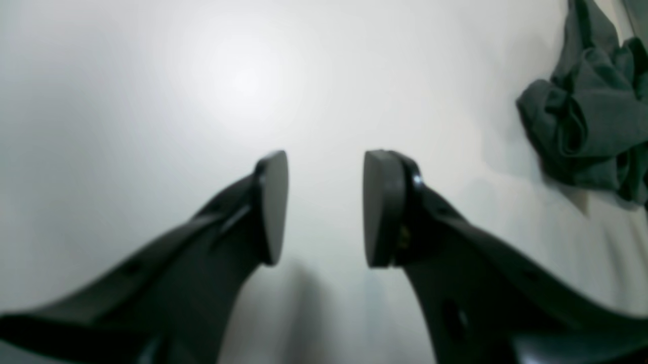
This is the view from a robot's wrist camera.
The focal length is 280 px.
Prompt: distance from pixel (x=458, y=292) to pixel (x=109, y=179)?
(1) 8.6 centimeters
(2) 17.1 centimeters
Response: 2

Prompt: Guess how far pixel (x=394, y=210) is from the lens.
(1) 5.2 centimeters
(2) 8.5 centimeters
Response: 2

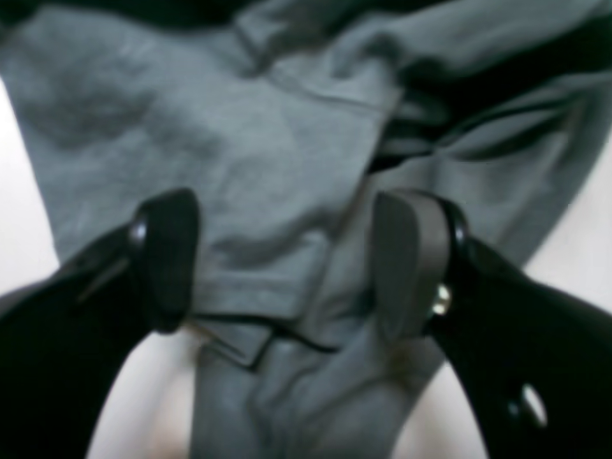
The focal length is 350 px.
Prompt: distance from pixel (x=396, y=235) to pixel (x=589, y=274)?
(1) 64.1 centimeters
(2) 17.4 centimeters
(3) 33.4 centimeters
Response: 2

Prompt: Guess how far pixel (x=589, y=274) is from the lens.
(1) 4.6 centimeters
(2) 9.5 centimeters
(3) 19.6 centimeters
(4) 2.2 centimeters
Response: 3

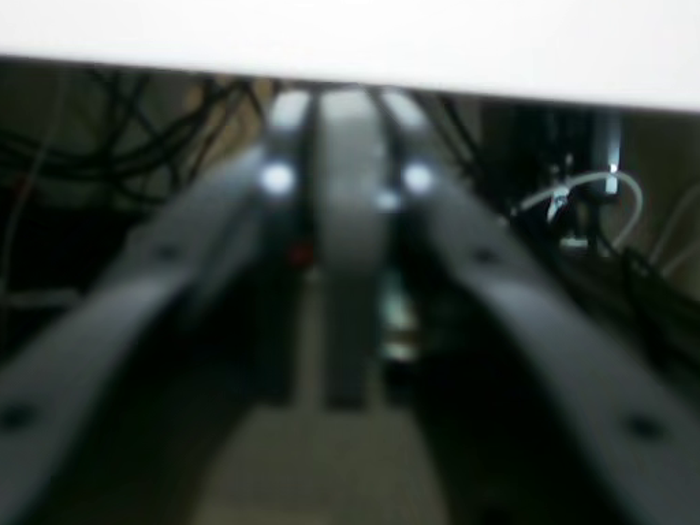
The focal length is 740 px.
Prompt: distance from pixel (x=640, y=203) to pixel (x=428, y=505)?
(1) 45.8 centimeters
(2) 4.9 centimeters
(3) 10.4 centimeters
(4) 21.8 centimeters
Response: 1

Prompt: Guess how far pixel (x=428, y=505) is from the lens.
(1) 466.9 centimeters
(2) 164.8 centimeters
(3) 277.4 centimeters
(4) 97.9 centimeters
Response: 4

